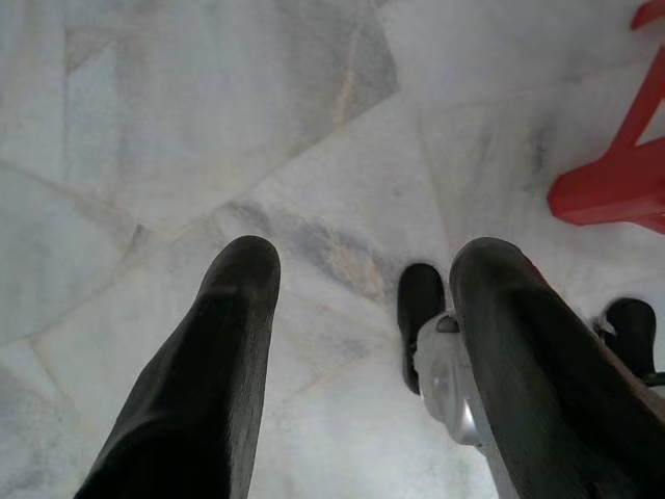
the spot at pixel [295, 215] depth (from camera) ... 67.0 cm
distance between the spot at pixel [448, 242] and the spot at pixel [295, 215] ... 24.1 cm
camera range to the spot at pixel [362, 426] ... 66.5 cm
